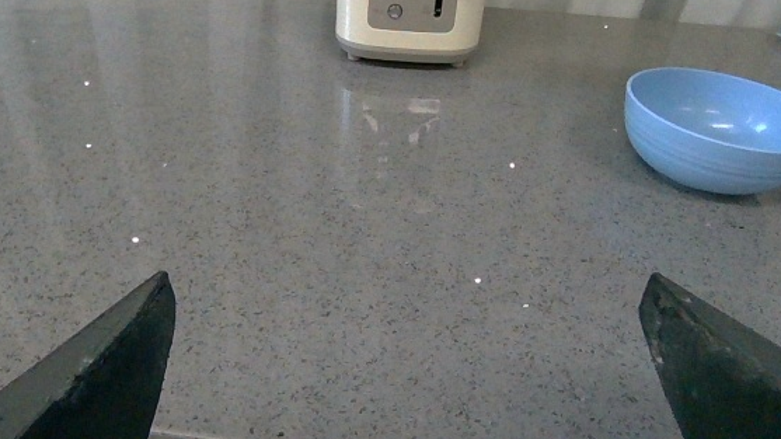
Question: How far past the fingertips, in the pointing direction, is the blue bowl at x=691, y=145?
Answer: 24.2 centimeters

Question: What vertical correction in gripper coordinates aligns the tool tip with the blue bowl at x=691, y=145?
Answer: 9.3 centimeters down

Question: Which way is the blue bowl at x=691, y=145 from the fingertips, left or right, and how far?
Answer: 21.2 centimeters right

